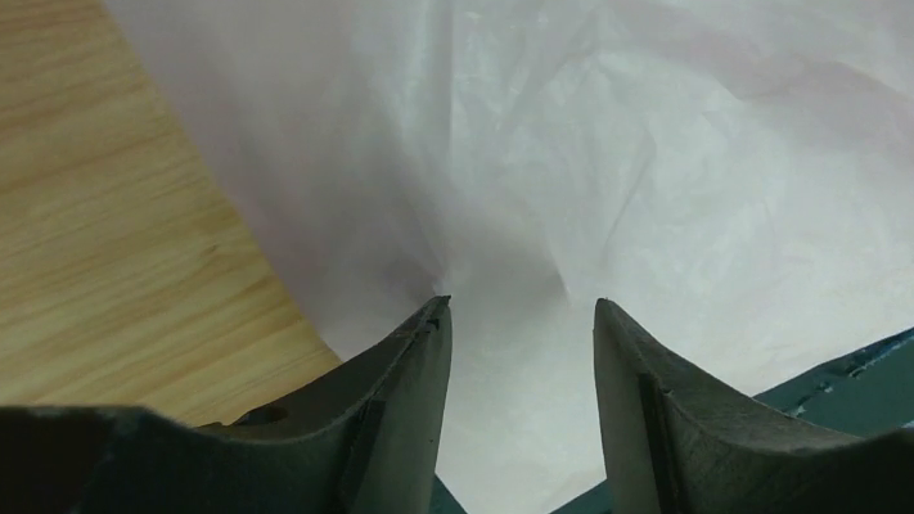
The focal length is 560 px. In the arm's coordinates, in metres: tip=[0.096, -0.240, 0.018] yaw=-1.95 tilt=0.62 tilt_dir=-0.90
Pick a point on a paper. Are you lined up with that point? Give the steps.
Paper: at (710, 125)
Where the gripper would land if lowered vertically: (512, 297)
Error right in the picture ≈ 0.060 m
Error up in the picture ≈ 0.046 m
Picture right, in the arm's axes = (cos(yaw), sin(yaw)) = (cos(-1.95), sin(-1.95)) = (-0.370, -0.929)
Picture up, in the arm's axes = (-sin(yaw), cos(yaw)) = (0.929, -0.370)
Move = error right × picture right + error up × picture up = 0.060 × (-0.370, -0.929) + 0.046 × (0.929, -0.370) = (0.021, -0.073) m
Goal = tip + move = (0.096, -0.240) + (0.021, -0.073) = (0.117, -0.313) m
Length of the move = √(0.021² + (-0.073)²) = 0.076 m
Lined up (within 0.02 m)? 0.076 ≥ 0.02, so no
